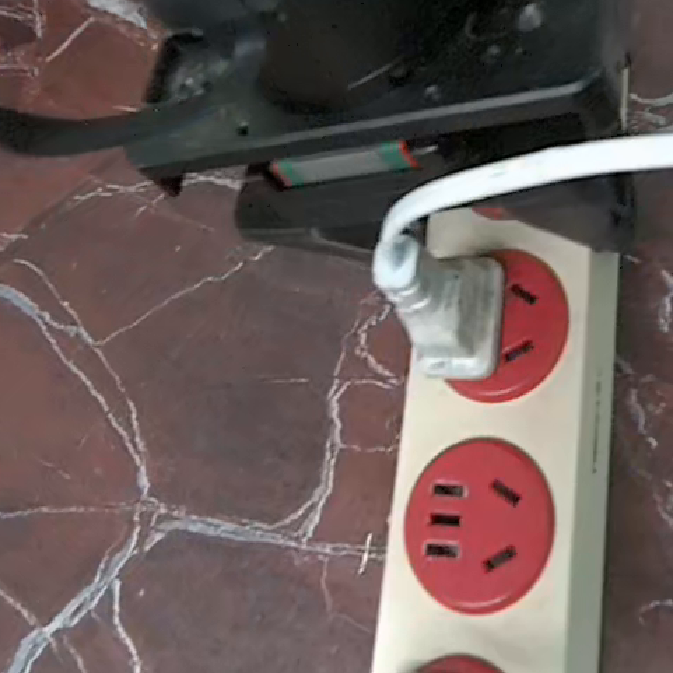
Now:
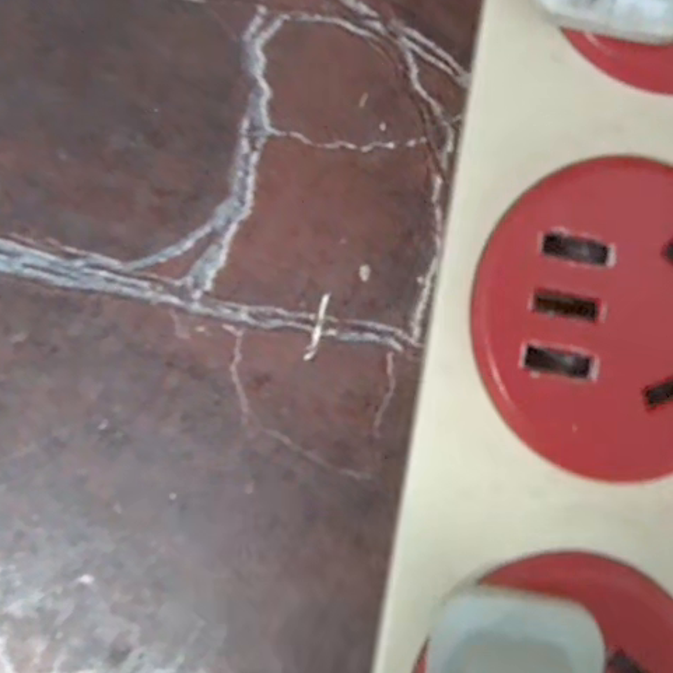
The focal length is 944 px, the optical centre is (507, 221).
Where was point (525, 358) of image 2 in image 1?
[426, 550]
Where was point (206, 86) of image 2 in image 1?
[309, 425]
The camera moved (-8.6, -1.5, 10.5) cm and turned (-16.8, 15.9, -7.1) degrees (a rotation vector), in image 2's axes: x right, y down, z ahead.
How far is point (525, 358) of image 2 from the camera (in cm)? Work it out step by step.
In image 1: (426, 550)
Lens distortion: small, but non-square pixels can throw off triangulation
Depth by eye ≈ 11.2 cm
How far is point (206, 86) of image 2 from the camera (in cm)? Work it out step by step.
In image 1: (309, 425)
Lens distortion: small, but non-square pixels can throw off triangulation
Depth by eye ≈ 14.3 cm
